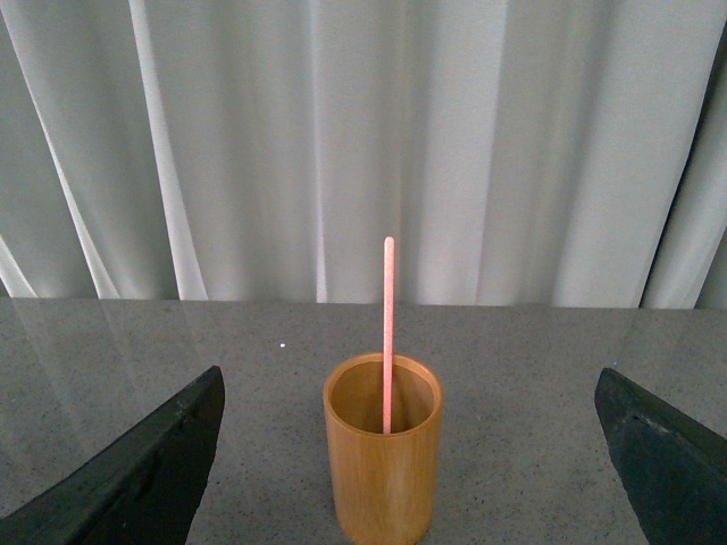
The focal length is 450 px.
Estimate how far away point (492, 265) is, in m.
0.610
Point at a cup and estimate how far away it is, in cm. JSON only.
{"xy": [382, 474], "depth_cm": 29.7}
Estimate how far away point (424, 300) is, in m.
0.659
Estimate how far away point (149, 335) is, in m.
0.590
